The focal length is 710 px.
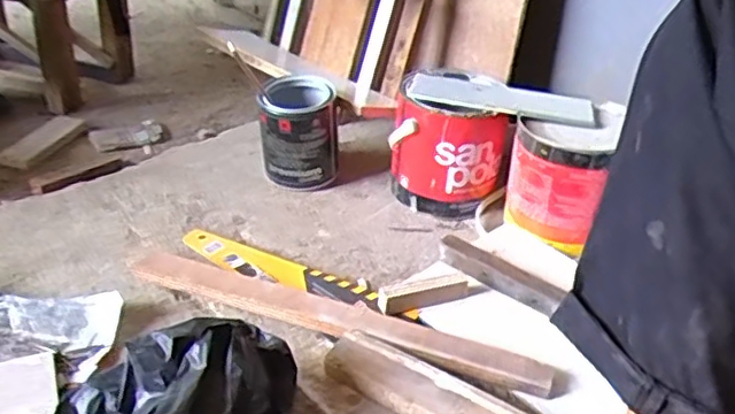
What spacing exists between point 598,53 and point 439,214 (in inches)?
13.44

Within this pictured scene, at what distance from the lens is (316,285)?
80.4cm

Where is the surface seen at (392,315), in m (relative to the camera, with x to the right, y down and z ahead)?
(0.027, 0.117, 0.763)

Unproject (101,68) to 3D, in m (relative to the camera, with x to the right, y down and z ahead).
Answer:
(-0.490, -0.255, 1.301)

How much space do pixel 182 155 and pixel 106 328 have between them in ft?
1.232

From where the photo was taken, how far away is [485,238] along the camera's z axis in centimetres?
91.0

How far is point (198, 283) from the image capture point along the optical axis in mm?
779

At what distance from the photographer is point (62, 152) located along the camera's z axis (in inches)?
41.91

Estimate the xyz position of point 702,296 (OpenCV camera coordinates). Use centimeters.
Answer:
(21.6, 5.8, 45.7)

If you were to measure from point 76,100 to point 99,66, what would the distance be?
0.577 ft

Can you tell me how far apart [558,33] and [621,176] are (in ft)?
1.944

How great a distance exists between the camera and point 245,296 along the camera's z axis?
76.6cm

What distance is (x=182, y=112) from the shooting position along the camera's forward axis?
1234mm

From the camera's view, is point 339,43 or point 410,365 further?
point 339,43

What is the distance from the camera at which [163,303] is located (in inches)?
30.68

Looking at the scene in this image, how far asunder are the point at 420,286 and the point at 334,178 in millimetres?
285

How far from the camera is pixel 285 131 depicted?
36.85 inches

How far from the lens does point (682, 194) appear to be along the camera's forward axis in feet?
1.561

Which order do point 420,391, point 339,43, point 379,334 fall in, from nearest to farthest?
point 420,391 < point 379,334 < point 339,43

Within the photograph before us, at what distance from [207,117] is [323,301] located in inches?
22.74

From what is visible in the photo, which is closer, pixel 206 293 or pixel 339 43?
pixel 206 293

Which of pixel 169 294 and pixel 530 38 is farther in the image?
pixel 530 38

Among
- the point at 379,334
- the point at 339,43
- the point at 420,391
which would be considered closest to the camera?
the point at 420,391
